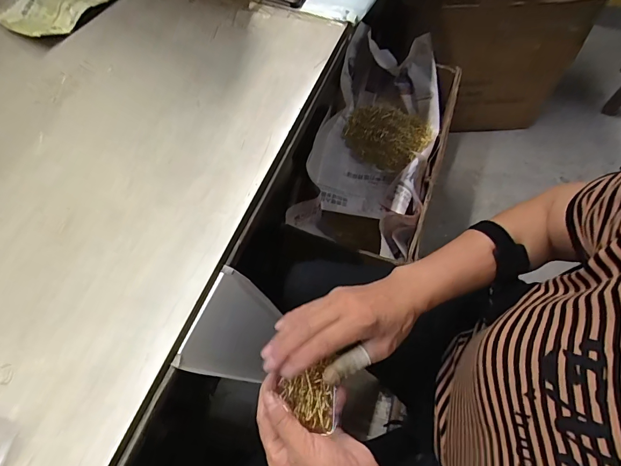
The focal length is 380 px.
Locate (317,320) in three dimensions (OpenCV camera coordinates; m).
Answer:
(0.006, 0.078, 0.342)

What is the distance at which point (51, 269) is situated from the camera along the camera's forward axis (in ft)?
1.395

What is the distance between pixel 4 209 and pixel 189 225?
23.4 cm

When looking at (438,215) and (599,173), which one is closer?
(438,215)

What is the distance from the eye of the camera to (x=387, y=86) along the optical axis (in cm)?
104.6

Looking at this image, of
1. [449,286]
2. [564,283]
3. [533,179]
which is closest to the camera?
[564,283]

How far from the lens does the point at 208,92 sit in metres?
0.562

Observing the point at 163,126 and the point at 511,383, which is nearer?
the point at 511,383

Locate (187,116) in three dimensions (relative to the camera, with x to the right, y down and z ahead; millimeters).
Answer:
(-174, -165, 537)

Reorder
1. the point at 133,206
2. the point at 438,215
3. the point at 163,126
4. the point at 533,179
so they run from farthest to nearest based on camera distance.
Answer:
the point at 533,179 > the point at 438,215 > the point at 163,126 > the point at 133,206

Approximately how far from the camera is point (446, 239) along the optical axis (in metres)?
1.236

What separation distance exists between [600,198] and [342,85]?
29.95 inches

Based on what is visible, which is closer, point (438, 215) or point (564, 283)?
point (564, 283)

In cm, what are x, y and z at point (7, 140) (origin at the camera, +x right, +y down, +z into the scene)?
(-41.0, -12.5, 51.7)

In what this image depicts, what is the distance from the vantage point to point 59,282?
1.371 feet

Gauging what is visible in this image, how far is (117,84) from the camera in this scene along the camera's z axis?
1.847ft

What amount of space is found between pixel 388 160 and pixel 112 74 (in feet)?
2.080

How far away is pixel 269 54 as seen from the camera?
0.568 meters

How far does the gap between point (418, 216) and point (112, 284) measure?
0.622m

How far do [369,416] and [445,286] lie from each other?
0.776 meters

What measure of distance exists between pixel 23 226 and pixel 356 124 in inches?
31.68

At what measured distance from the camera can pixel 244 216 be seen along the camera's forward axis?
45.7 centimetres

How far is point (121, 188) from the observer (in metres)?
0.481
